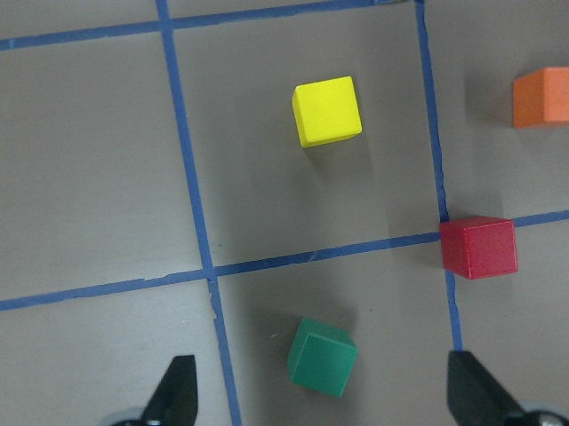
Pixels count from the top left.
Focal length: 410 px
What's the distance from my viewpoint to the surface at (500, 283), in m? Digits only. 0.430
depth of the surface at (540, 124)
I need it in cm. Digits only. 38.9
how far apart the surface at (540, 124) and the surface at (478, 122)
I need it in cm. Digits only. 5.5
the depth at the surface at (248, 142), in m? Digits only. 0.398
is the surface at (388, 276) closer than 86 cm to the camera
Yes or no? Yes.
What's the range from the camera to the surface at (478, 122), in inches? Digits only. 16.4
